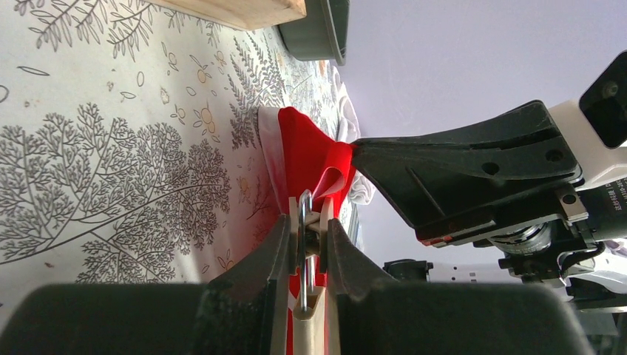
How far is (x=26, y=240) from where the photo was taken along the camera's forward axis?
9.2 centimetres

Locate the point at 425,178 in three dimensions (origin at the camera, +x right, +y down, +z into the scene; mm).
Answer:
(68, -1, 196)

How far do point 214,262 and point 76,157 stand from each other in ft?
0.32

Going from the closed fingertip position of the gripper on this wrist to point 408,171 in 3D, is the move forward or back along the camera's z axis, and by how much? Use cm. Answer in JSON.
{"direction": "forward", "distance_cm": 4.4}

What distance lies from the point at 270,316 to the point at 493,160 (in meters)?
0.17

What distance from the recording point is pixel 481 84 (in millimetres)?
712

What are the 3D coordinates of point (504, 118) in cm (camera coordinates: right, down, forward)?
(11.8, -3.8, 19.6)

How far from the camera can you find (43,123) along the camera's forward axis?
10.0cm

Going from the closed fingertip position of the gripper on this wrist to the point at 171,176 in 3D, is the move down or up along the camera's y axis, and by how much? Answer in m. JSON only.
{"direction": "up", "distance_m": 0.022}

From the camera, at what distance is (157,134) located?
5.90 inches

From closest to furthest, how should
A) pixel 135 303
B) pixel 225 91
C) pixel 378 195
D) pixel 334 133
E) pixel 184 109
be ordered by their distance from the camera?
1. pixel 135 303
2. pixel 184 109
3. pixel 225 91
4. pixel 334 133
5. pixel 378 195

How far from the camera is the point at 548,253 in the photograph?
277mm

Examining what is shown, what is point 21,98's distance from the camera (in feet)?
0.31

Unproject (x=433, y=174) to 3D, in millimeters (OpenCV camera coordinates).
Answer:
(73, -3, 194)

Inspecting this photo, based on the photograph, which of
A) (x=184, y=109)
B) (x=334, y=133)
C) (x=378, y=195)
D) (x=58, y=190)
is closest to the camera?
(x=58, y=190)

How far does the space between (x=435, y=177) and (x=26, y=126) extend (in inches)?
7.49

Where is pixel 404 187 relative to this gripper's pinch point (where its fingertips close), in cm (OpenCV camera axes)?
(6.0, -1.5, 5.4)

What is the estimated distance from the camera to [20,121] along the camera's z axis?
94 millimetres

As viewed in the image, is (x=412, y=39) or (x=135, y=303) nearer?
(x=135, y=303)

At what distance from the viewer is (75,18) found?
11.4cm

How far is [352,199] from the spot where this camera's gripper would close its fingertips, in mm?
619

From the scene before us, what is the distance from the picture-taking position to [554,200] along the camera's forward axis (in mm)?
185

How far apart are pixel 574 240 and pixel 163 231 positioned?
0.32 m

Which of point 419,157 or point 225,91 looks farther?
point 225,91

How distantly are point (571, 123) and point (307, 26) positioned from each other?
0.819ft

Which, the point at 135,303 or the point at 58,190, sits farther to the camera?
the point at 58,190

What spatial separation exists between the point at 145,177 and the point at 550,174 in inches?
8.13
